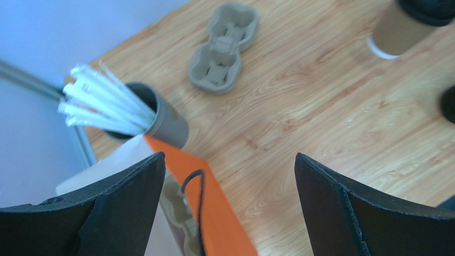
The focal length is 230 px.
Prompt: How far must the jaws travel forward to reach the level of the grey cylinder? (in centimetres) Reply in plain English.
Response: Approximately 18.6 cm.

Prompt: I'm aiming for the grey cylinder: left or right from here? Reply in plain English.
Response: Left!

